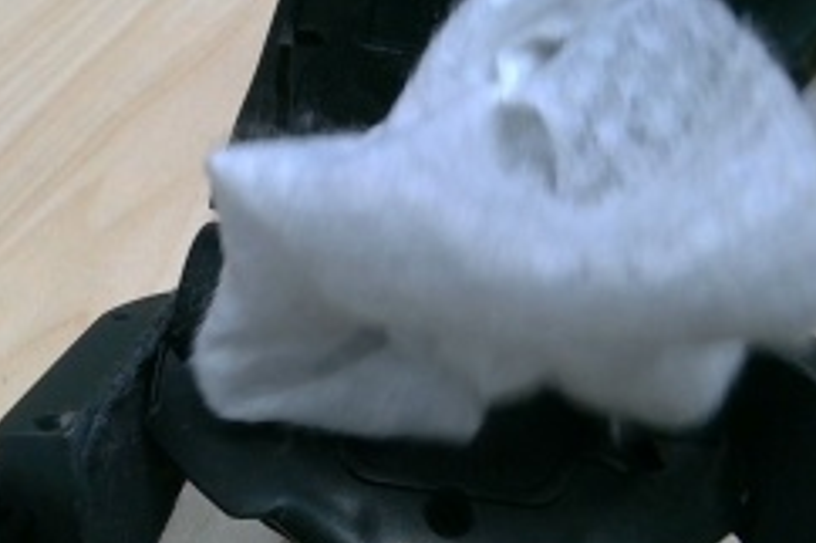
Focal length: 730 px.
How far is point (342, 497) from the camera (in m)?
0.071
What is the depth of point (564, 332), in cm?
5.1
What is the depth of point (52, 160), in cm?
17.7
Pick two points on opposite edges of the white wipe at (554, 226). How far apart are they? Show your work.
Real span ≈ 5.5 cm
Edge pixels: (217, 411), (797, 94)
Apparent span = √((797 - 217)² + (411 - 94)²) = 661 px
